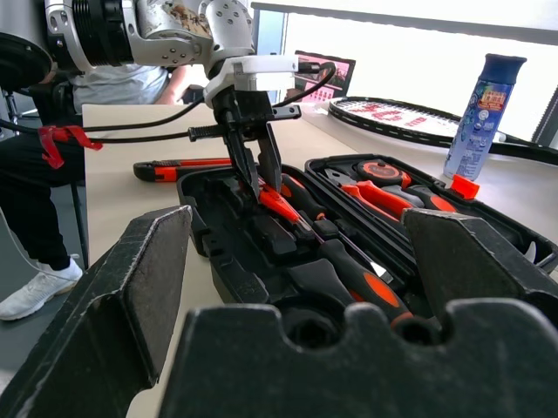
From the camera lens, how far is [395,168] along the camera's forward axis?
409 mm

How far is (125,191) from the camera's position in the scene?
1.164ft

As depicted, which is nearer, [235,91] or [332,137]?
[235,91]

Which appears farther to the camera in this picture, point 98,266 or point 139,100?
point 139,100

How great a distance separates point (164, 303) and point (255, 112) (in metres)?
0.243

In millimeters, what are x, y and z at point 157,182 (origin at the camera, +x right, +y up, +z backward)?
(-128, 24, -378)

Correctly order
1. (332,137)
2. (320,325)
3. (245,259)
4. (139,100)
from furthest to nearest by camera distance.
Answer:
(139,100)
(332,137)
(245,259)
(320,325)

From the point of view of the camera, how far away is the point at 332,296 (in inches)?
8.98

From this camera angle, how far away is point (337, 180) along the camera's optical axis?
367 millimetres

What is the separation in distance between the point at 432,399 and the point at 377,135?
63.4 cm

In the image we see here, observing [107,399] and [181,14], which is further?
[181,14]

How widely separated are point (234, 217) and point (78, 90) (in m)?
1.100

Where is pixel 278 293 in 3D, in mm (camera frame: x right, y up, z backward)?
(3, -60, -232)

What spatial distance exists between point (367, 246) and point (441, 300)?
20.2cm

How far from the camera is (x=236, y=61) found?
249mm

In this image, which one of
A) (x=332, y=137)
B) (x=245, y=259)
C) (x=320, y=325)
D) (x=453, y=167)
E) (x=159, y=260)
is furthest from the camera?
(x=332, y=137)

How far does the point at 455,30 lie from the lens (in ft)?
2.454

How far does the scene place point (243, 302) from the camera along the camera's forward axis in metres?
0.213

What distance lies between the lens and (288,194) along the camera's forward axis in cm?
34.3

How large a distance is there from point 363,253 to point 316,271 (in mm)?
46

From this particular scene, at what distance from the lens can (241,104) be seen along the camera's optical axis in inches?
11.47

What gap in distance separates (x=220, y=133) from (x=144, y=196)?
0.348 feet

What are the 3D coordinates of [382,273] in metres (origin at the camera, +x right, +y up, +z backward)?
(0.079, -0.051, -0.252)
